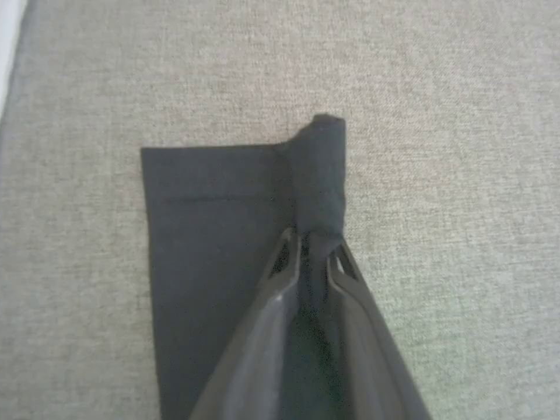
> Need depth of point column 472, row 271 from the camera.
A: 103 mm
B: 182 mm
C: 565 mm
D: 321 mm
A
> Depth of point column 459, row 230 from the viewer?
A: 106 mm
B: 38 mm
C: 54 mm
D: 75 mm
A
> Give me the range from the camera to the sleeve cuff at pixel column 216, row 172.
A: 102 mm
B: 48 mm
A
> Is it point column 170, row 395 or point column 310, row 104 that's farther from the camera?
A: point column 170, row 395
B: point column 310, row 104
B
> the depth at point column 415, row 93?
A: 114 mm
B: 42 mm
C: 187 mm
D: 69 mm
A
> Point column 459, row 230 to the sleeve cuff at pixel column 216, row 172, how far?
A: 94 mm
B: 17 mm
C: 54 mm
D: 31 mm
A
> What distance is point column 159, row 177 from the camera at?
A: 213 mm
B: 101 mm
B
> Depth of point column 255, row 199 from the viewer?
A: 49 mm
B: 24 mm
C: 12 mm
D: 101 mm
D
